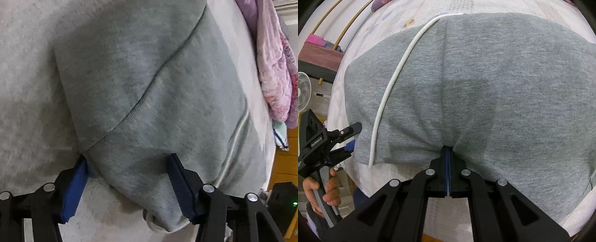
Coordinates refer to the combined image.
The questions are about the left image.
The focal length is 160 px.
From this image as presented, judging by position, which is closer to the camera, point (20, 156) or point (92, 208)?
point (20, 156)

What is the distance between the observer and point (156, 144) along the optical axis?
111 mm

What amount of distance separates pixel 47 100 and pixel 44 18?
0.207 ft

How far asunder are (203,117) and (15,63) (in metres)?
0.152

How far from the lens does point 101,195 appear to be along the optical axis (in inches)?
4.92

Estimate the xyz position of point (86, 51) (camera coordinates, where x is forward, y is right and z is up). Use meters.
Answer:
(0.084, -0.037, 0.042)

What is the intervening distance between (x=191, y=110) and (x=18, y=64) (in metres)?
0.132

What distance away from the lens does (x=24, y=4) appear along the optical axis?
0.065 m

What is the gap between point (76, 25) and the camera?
98mm

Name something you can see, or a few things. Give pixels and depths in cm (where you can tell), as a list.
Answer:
- green light (295,203)
- grey hooded sweatshirt (142,78): 9.6 cm

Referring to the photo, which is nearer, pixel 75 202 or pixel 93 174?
pixel 75 202

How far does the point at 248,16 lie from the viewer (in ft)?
1.624

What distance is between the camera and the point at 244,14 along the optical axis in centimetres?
49.8

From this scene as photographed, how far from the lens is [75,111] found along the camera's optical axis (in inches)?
3.65

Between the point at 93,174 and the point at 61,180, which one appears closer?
the point at 61,180

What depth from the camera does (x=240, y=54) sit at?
371mm

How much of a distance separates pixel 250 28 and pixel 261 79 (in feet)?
0.810

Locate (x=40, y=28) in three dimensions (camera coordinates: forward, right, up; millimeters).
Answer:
(80, -75, 67)
